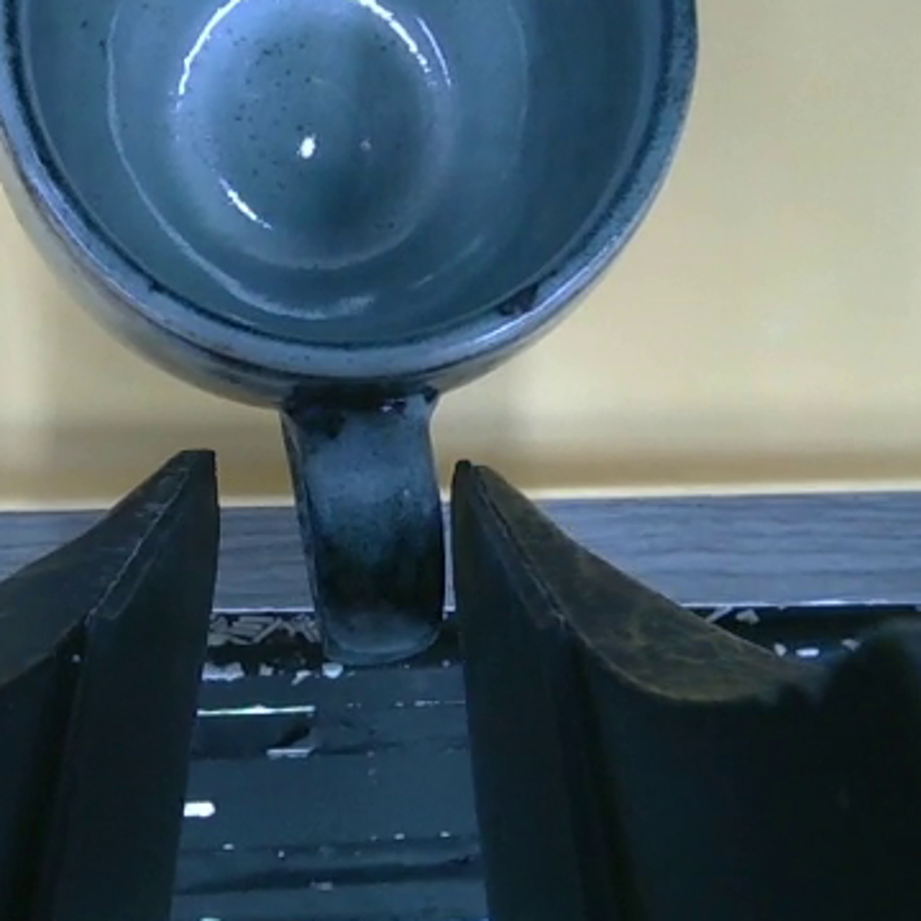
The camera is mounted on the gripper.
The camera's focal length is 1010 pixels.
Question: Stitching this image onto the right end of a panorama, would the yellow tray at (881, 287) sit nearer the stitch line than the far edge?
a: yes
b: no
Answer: b

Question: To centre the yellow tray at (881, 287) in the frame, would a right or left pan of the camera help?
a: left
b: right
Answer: b

